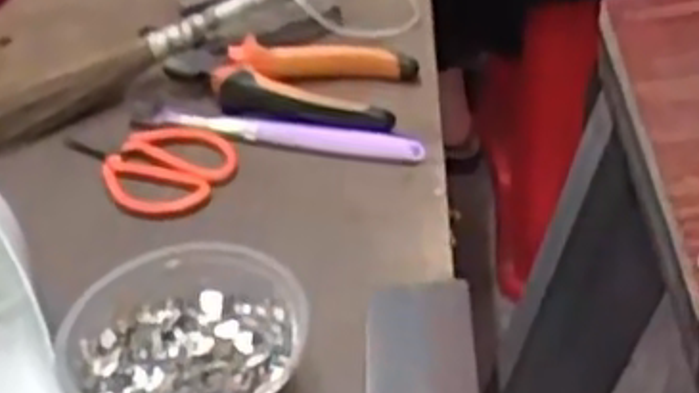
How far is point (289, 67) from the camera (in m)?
0.692
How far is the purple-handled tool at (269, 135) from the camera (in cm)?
67.8
